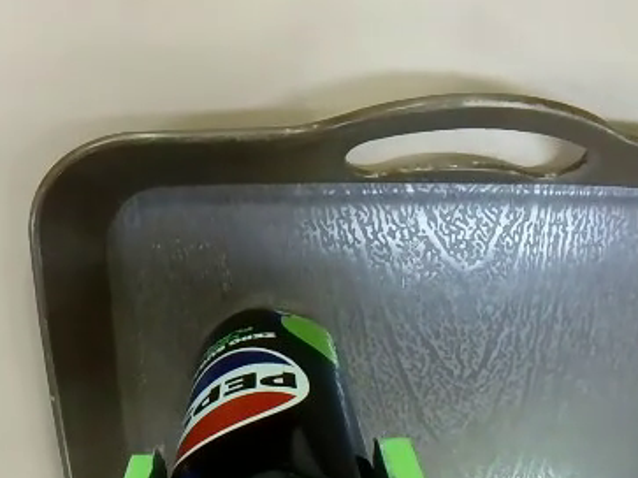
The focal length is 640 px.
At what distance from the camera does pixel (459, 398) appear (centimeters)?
24.0
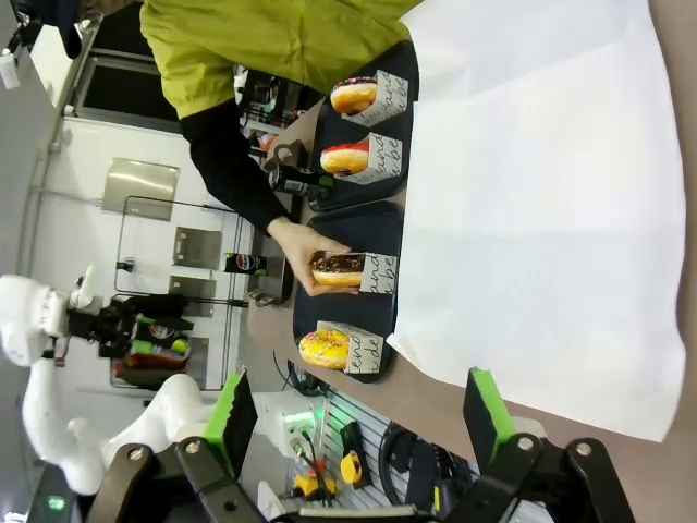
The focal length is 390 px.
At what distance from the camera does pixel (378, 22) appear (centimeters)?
56.8
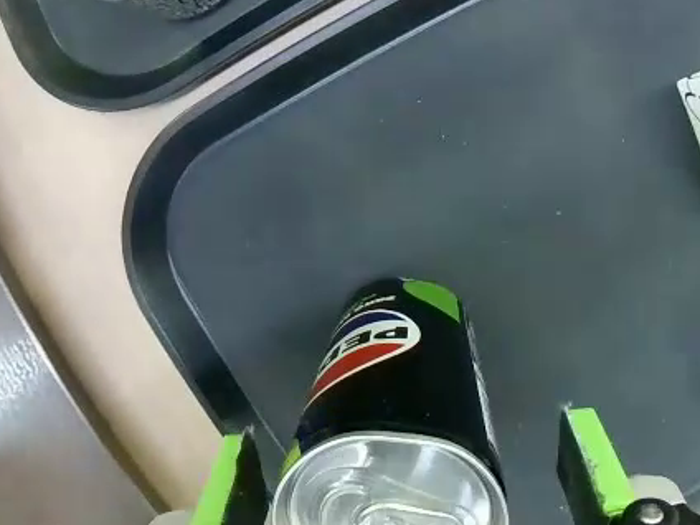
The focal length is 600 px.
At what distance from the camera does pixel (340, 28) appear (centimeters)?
20.1
